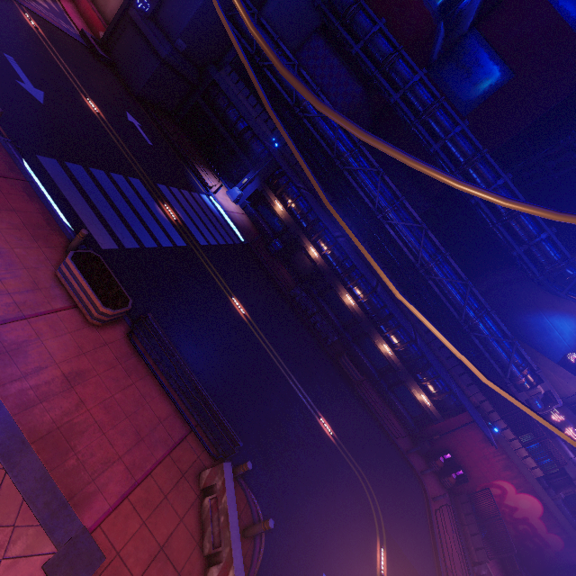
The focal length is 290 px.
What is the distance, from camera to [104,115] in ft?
55.9

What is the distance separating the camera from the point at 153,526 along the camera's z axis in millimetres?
6734

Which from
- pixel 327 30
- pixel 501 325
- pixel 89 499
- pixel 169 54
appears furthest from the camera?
pixel 327 30

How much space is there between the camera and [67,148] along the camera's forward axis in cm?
1270

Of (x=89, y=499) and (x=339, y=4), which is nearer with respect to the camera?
(x=89, y=499)

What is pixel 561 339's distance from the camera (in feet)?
90.8

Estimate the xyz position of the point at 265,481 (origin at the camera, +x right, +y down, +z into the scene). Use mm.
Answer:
(-785, 6871, 10250)

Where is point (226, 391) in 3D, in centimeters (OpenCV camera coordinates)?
(-243, 409, 1134)

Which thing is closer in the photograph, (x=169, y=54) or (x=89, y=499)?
(x=89, y=499)

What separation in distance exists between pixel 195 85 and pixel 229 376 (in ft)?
83.7

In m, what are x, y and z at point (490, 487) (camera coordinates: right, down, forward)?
(16.22, 15.93, 23.02)

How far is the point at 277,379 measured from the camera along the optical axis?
1457 centimetres

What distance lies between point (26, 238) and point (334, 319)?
20689mm

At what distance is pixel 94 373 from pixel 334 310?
789 inches

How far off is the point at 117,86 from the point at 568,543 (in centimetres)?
4808

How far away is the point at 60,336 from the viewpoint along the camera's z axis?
25.1 ft

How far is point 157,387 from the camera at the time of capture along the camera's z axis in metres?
8.94

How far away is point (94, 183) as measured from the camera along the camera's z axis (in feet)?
41.6

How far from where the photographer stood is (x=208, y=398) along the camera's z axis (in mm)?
8602

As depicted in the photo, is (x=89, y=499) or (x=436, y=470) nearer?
(x=89, y=499)

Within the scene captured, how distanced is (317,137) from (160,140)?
11.6 meters

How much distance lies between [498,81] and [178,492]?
4049 cm

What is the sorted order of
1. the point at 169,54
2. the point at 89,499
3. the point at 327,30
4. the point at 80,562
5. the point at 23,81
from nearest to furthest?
the point at 80,562
the point at 89,499
the point at 23,81
the point at 169,54
the point at 327,30
